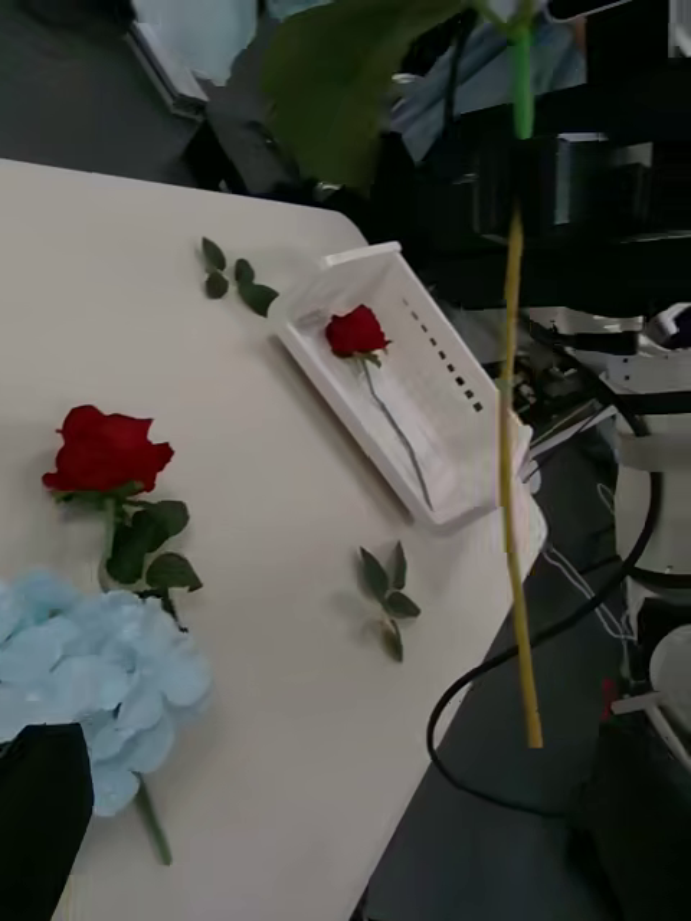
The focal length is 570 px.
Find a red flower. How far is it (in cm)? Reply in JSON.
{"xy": [94, 449], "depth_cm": 39.9}
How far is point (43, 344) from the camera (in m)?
0.48
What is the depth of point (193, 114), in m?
2.48
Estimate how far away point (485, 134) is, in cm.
17.8
